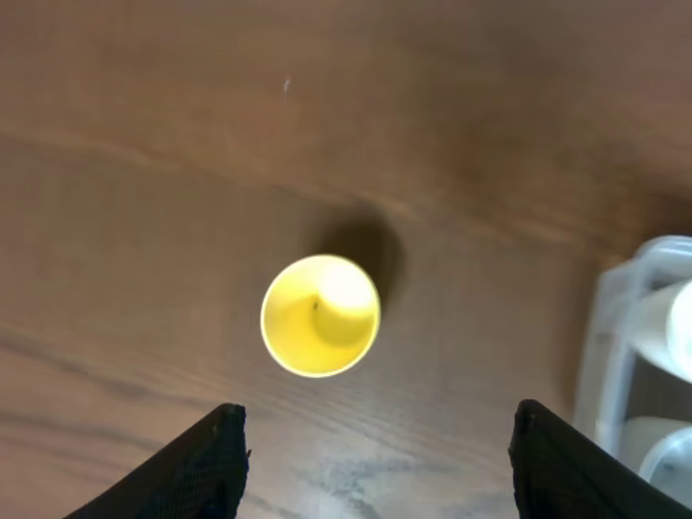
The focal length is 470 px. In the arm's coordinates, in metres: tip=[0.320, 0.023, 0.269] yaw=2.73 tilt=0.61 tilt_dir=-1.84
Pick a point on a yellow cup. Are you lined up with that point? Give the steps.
Yellow cup: pixel (322, 303)
Spot straight below the gripper: (402, 353)
Offset right in the image ≈ -0.064 m
Offset up in the image ≈ 0.039 m
Image right, in the arm's axes = (cos(yaw), sin(yaw)) = (cos(2.73), sin(2.73)) = (-0.916, 0.400)
Image up, in the arm's axes = (-sin(yaw), cos(yaw)) = (-0.400, -0.916)
Move = offset right * image right + offset up * image up = -0.064 * (-0.916, 0.400) + 0.039 * (-0.400, -0.916) = (0.043, -0.061) m
New position = tip + move = (0.320, 0.023) + (0.043, -0.061) = (0.363, -0.038) m
Length of the move = sqrt(0.043^2 + (-0.061)^2) = 0.075 m
Lined up (within 0.02 m)? 0.075 >= 0.02, so no
